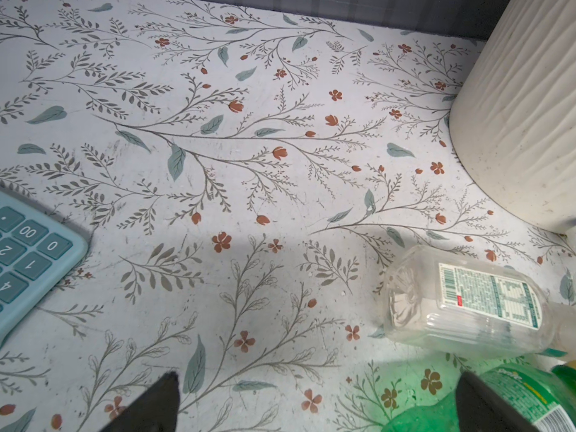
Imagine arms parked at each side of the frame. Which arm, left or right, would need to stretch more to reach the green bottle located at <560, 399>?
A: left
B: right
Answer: A
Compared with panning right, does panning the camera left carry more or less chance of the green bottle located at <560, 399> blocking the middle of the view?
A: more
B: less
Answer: B
